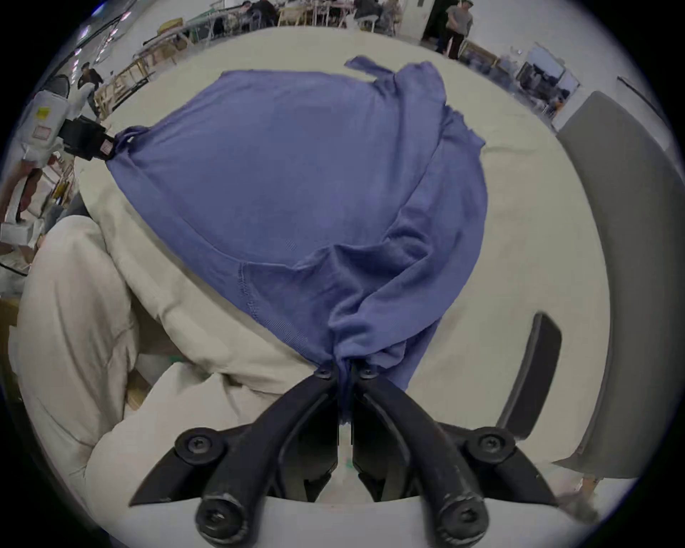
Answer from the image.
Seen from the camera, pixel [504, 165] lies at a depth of 0.24 metres.
